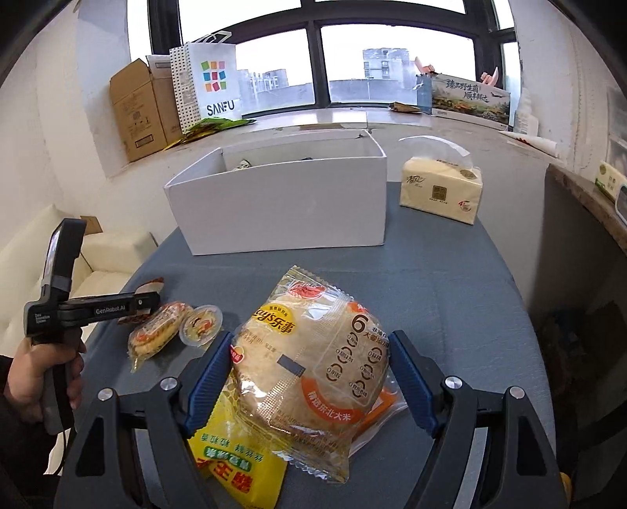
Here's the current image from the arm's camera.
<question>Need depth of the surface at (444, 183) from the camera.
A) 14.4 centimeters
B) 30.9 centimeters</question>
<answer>B</answer>
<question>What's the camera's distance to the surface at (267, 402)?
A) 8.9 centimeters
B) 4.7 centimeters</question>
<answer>A</answer>
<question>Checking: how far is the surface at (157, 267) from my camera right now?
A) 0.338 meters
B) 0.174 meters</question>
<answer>A</answer>
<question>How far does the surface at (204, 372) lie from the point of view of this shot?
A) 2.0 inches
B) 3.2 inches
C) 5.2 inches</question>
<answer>B</answer>
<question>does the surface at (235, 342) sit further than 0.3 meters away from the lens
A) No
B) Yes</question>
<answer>A</answer>
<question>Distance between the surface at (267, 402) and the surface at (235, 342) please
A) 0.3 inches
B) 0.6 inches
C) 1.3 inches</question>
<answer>C</answer>
